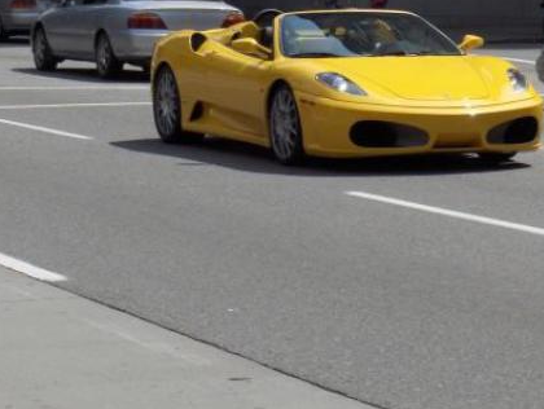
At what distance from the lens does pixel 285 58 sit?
1559 cm

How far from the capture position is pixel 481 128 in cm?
1474

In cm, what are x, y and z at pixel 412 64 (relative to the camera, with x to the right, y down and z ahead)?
(111, -111, 1541)

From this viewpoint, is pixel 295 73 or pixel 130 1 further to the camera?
pixel 130 1

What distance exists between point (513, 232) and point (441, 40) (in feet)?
15.1

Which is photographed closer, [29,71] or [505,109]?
[505,109]

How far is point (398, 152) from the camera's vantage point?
48.4 feet

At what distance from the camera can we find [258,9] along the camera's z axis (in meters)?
50.3

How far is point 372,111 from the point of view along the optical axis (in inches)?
577

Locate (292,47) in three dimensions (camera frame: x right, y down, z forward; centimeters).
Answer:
(16, -128, 1579)

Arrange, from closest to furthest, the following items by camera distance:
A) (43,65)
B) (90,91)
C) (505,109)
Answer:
(505,109) → (90,91) → (43,65)

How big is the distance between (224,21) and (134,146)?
10318 millimetres

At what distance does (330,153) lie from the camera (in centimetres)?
1490

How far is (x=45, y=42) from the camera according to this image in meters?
28.7

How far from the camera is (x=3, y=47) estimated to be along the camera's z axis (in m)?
36.4

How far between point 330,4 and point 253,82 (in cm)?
2357

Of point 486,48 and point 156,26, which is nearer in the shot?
point 156,26

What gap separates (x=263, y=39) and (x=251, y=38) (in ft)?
1.38

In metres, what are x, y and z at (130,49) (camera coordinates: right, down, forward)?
(-1.93, -2.10, 26.45)

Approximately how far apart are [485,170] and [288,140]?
5.10 ft

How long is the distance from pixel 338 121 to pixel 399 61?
105 centimetres

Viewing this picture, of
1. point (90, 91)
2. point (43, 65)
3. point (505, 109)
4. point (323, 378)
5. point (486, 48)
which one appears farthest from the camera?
point (486, 48)

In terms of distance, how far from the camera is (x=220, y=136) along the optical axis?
55.1 ft
